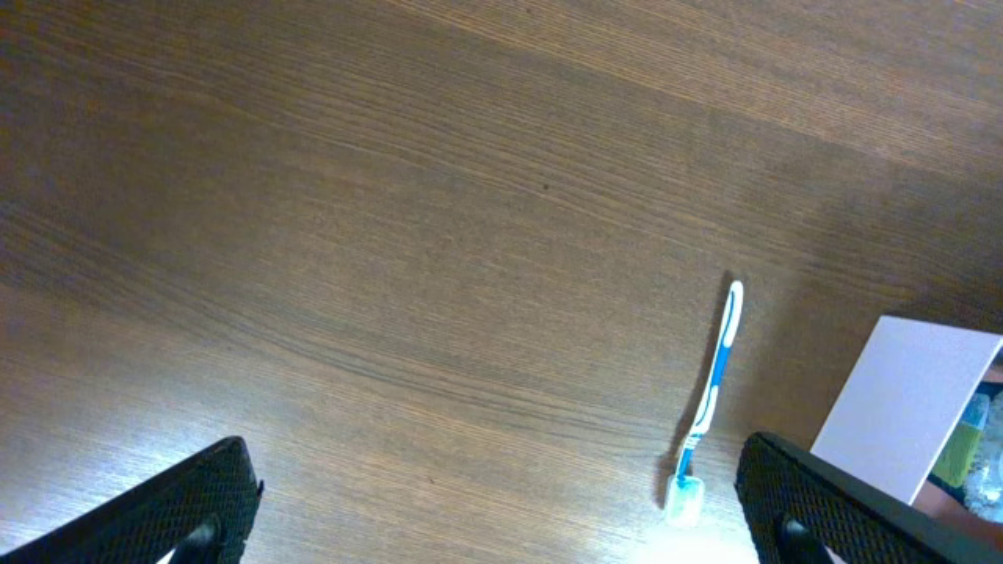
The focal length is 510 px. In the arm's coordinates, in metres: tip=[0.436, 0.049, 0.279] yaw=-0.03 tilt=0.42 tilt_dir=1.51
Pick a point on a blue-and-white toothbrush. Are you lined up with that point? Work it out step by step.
Blue-and-white toothbrush: at (684, 503)
Spot straight below the gripper: (496, 313)
Error right in the image ≈ 0.144 m
Error up in the image ≈ -0.145 m
Image right, in the arm's axes = (cos(yaw), sin(yaw)) = (cos(-0.03), sin(-0.03)) = (1.000, -0.030)
Image up, in the arm's axes = (-sin(yaw), cos(yaw)) = (0.030, 1.000)
Move = error right × image right + error up × image up = 0.144 × (1.000, -0.030) + (-0.145) × (0.030, 1.000) = (0.140, -0.149) m
Goal = tip + move = (0.436, 0.049) + (0.140, -0.149) = (0.576, -0.100) m
Distance to move = √(0.140² + (-0.149)²) = 0.204 m
Lined up (within 0.02 m)? 0.204 ≥ 0.02, so no
